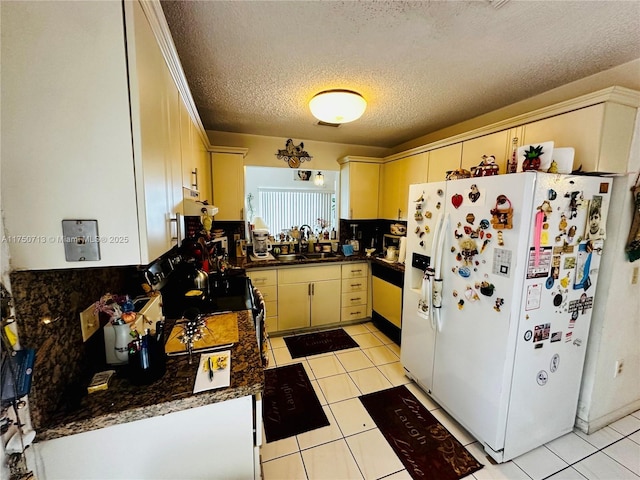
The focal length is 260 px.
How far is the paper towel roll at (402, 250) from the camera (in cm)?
289.1
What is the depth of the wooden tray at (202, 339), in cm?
135.8
